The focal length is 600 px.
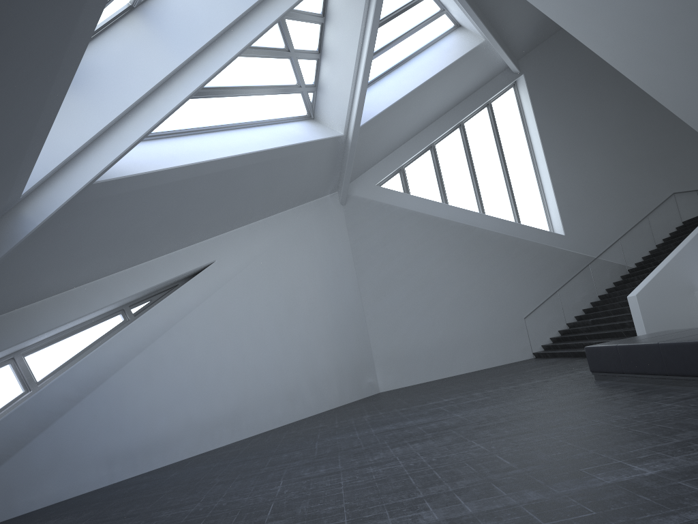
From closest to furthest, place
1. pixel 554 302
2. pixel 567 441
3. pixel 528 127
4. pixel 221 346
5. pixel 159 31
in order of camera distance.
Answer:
pixel 567 441 < pixel 159 31 < pixel 221 346 < pixel 554 302 < pixel 528 127

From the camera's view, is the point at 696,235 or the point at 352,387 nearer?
the point at 696,235

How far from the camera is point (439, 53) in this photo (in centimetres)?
1834

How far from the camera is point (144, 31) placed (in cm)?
890

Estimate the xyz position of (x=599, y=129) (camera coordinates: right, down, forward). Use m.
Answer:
(8.99, -4.76, 21.70)

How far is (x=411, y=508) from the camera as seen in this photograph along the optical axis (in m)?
4.50

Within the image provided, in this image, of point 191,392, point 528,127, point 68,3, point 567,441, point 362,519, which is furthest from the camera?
point 528,127

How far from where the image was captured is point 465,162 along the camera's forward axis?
20405 millimetres

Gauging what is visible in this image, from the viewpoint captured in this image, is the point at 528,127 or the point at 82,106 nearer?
the point at 82,106

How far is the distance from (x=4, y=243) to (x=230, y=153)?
513 centimetres

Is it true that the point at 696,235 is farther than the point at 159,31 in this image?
Yes

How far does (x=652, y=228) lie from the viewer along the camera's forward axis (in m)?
21.5

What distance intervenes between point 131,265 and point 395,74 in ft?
34.0

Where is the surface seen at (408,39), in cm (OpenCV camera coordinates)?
(174, -649, 1764)

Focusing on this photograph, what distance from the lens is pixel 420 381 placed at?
57.9 feet

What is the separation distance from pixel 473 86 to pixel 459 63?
1.80 m

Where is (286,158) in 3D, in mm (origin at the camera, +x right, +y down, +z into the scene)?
(-1448, -2398, 14035)

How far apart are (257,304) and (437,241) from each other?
7.43 meters

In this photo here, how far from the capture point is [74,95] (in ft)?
27.1

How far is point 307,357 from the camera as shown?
47.6 feet

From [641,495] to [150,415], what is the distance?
27.0 feet

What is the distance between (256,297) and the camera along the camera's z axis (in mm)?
13345

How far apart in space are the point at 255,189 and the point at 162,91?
453 cm
